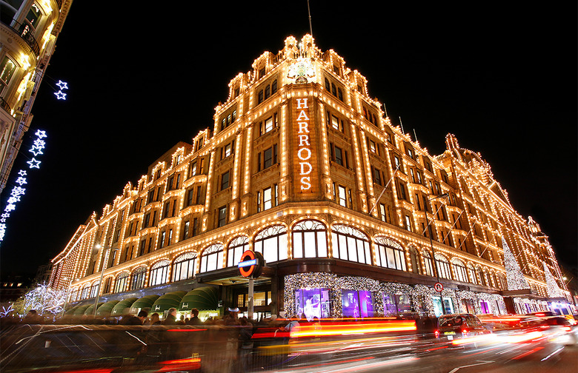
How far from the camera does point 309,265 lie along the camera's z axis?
21.0 m

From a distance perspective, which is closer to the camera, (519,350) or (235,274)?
(519,350)

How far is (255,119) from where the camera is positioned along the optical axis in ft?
108

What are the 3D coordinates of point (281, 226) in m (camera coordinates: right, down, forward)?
(-0.57, 3.26, 23.75)

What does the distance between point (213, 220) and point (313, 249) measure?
13.1m

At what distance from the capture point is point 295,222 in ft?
75.3

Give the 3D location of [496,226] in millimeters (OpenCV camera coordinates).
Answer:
(40642, 7752, 57562)

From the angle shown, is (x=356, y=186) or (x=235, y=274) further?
(x=356, y=186)

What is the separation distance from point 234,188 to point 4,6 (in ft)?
71.9

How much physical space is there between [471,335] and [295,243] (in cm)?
1210

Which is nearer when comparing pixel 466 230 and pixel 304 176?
pixel 304 176

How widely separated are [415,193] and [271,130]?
799 inches

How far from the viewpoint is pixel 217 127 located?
38719 millimetres

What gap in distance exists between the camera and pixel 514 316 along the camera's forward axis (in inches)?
919

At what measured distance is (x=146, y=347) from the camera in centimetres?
525

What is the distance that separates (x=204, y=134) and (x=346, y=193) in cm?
2406

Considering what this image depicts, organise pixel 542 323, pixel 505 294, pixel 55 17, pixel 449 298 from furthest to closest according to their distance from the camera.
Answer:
pixel 505 294 > pixel 449 298 > pixel 55 17 > pixel 542 323

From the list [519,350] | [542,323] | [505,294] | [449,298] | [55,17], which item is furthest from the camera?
[505,294]

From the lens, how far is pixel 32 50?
75.4 feet

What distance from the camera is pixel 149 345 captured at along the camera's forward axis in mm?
5312

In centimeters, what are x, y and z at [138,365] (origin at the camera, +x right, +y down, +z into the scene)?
(-257, 307, 505)

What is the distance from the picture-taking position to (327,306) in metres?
20.4

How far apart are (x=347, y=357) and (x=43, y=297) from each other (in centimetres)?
7614
